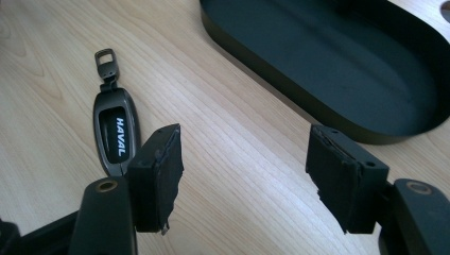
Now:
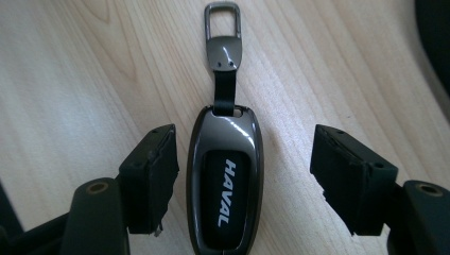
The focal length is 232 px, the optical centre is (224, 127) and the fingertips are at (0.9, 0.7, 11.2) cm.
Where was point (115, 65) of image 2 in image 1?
[49, 94]
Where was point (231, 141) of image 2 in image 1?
[113, 103]
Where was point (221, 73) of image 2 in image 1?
[107, 78]
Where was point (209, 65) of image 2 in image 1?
[101, 78]
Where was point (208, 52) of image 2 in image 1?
[98, 71]
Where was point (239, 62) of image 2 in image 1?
[115, 71]
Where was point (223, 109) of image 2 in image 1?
[106, 91]
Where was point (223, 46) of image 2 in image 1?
[105, 66]
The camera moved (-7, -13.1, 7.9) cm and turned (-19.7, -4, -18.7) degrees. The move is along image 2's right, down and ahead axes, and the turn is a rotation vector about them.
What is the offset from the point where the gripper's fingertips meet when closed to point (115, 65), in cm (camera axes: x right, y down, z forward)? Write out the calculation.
Same point in image 1: (49, 94)
Lens distortion: small
Corrected for the turn = (49, 94) rotated by (19.7, 4, 18.7) degrees = (83, -51)
Disparity in y = -51 - 65 = -116 px
Pixels from centre = -51 - 127 = -178 px
Depth = (focal length · move down - pixels from centre · move ahead) / disparity = (232 · (-13.1) - (-178) · 7.9) / (-116) = (-3039.2 - (-1406.2)) / (-116) = -1633 / (-116) = 14.1 cm
Right of the camera = (x - centre x) · depth / focal length = (115 - 224) · 14.1 / 232 = -6.6 cm
Down from the camera = (y - centre y) · depth / focal length = (65 - 127) · 14.1 / 232 = -3.8 cm
Offset = (right, down, depth) - fingertips = (-6.6, -3.8, 14.1) - (0.9, 0.7, 11.2) = (-7.5, -4.5, 2.9) cm
Between the fingers? no
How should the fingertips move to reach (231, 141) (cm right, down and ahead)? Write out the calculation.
Same point in image 1: (113, 103)
Lens distortion: small
Corrected for the turn = (113, 103) rotated by (19.7, 4, 18.7) degrees = (148, -18)
Disparity in y = -18 - 141 = -159 px
Pixels from centre = -18 - 127 = -145 px
Depth = (focal length · move down - pixels from centre · move ahead) / disparity = (232 · (-13.1) - (-145) · 7.9) / (-159) = (-3039.2 - (-1145.5)) / (-159) = -1893.7 / (-159) = 11.9 cm
Right of the camera = (x - centre x) · depth / focal length = (231 - 224) · 11.9 / 232 = 0.4 cm
Down from the camera = (y - centre y) · depth / focal length = (141 - 127) · 11.9 / 232 = 0.7 cm
Offset = (right, down, depth) - fingertips = (0.4, 0.7, 11.9) - (0.9, 0.7, 11.2) = (-0.5, 0.0, 0.7) cm
Between the fingers? maybe
